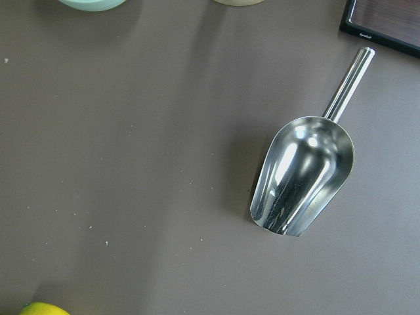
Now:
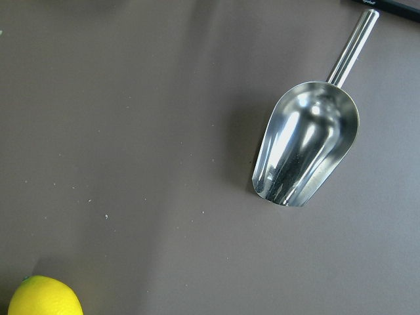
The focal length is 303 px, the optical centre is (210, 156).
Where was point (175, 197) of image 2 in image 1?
[174, 225]
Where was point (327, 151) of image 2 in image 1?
[324, 182]
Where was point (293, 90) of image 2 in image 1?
[291, 123]
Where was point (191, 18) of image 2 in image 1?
[193, 49]
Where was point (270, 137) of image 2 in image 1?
[268, 167]
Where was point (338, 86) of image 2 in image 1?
[335, 121]
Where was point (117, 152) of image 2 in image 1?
[118, 179]
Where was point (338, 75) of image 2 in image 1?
[335, 111]
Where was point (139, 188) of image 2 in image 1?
[139, 214]
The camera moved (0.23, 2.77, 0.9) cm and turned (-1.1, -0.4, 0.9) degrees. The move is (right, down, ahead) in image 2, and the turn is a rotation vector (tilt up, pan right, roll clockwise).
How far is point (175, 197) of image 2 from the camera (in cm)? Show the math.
Same point in image 1: (174, 225)
Lens distortion: small
With the camera's turn undone = (174, 225) rotated by (1.1, 0.4, -0.9) degrees = (177, 219)
Parallax in y = 219 − 197 = 22 px
Pixels from centre = 219 − 156 = 63 px
Depth = (focal length × move down − pixels from centre × move ahead) / parallax = (303 × 2.77 − 63 × 0.9) / 22 = (839.31 − 56.7) / 22 = 782.61 / 22 = 35.6 cm
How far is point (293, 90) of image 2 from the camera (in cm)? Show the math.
Same point in image 1: (291, 123)
Lens distortion: small
With the camera's turn undone = (291, 123) rotated by (1.1, 0.4, -0.9) degrees = (293, 116)
Parallax in y = 116 − 90 = 26 px
Pixels from centre = 116 − 156 = -40 px
Depth = (focal length × move down − pixels from centre × move ahead) / parallax = (303 × 2.77 − (-40) × 0.9) / 26 = (839.31 − (-36)) / 26 = 875.31 / 26 = 33.7 cm
